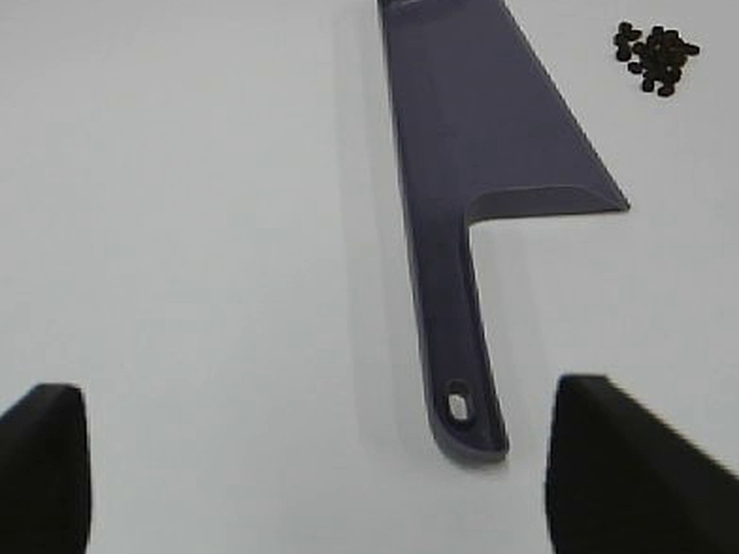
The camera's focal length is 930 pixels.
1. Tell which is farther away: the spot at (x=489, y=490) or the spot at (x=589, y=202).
spot at (x=589, y=202)
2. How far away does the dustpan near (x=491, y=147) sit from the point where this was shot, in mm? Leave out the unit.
436
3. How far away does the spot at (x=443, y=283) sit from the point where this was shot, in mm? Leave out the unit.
391
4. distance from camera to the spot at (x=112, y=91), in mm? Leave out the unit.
464
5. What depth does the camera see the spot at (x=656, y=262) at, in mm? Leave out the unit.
403
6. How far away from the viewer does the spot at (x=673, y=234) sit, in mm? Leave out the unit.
411
